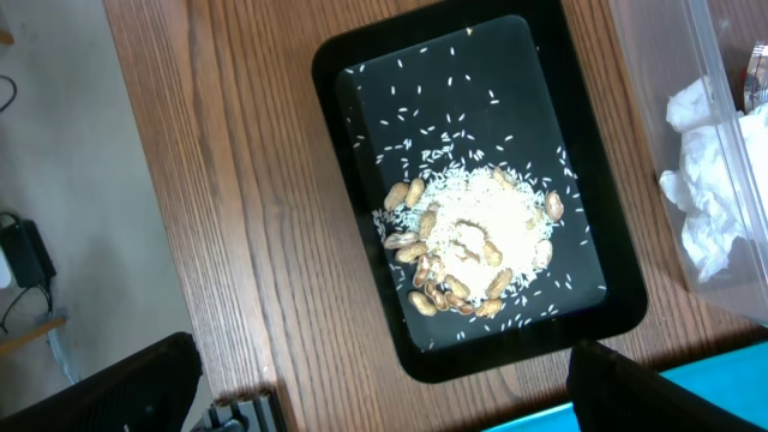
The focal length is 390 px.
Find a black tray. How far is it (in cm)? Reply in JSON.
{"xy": [516, 55], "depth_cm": 31.7}
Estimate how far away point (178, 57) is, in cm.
33.7
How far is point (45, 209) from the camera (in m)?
1.187
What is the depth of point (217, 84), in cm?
33.6
